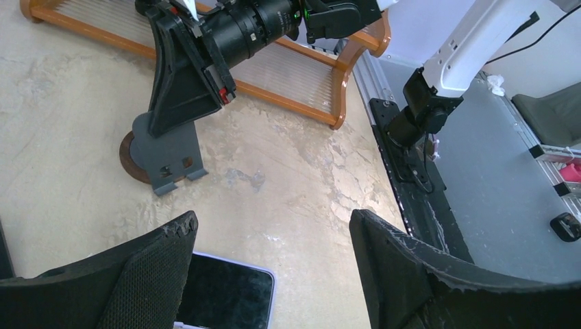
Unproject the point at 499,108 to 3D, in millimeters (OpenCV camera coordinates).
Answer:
(596, -171, 848)

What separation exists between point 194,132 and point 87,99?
16.4 centimetres

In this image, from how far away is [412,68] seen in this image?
2.559ft

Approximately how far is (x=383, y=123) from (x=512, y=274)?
0.35 metres

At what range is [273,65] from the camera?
55.5 centimetres

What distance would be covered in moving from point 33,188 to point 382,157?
50.8 cm

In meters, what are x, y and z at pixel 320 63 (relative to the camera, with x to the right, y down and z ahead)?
(0.054, -0.220, 0.622)

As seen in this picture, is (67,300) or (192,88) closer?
(67,300)

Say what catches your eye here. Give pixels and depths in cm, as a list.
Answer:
- phone (226,296): 31.8 cm

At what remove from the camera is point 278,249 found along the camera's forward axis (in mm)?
379

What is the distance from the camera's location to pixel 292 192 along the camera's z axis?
0.43m

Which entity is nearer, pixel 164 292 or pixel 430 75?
pixel 164 292

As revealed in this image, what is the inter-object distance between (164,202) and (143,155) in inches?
2.49

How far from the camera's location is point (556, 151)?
780mm

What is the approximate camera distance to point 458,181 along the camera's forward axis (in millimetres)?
589

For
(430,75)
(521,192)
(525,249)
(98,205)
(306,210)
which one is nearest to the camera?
(98,205)

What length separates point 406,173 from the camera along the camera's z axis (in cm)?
53.7

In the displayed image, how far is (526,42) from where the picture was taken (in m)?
2.25
